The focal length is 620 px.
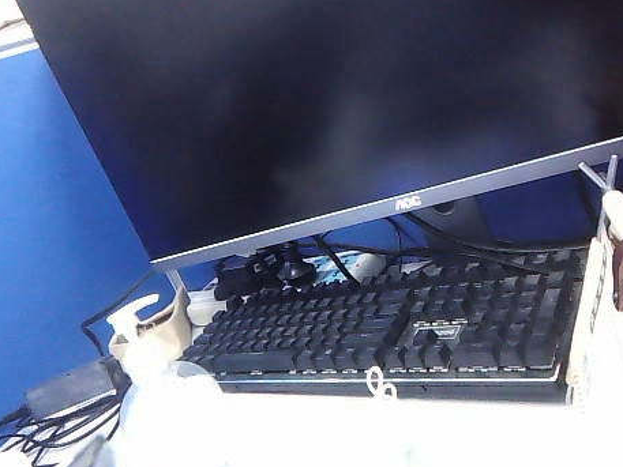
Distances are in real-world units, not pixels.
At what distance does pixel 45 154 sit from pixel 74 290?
0.641 ft

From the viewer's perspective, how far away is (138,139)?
620 mm

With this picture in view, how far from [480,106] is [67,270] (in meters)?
0.634

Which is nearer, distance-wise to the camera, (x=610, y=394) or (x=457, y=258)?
(x=610, y=394)

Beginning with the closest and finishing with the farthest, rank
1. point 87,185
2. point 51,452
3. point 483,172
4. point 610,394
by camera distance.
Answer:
point 610,394 → point 483,172 → point 51,452 → point 87,185

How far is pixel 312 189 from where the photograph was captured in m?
0.570

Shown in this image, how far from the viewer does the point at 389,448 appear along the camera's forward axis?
48.1 centimetres

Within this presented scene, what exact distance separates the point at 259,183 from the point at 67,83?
22.5cm

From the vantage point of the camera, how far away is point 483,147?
493 mm

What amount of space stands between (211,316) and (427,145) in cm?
43.3

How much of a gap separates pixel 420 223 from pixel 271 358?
7.72 inches

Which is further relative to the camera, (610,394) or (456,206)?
(456,206)

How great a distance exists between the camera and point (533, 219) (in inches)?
23.55

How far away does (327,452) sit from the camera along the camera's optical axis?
19.78 inches

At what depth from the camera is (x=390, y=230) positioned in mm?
752

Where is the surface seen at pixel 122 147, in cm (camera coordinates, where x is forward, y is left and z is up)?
(63.2, 19.4, 8.8)

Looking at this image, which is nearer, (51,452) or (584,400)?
(584,400)

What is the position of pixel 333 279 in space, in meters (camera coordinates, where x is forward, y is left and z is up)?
(0.734, -0.026, -0.055)

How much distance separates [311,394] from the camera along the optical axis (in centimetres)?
58.5

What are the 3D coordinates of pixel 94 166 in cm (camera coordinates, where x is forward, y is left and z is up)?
(92.7, 32.5, 10.0)

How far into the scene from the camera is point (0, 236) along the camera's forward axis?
803 mm

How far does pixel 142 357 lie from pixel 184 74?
0.254 m

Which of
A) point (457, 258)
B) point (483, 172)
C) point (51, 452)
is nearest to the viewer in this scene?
point (483, 172)
